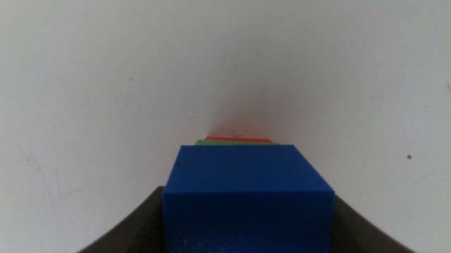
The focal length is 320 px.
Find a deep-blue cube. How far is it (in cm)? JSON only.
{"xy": [249, 197], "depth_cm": 9.7}
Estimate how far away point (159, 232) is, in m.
0.100
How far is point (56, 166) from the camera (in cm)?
23.2
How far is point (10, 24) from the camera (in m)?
0.227
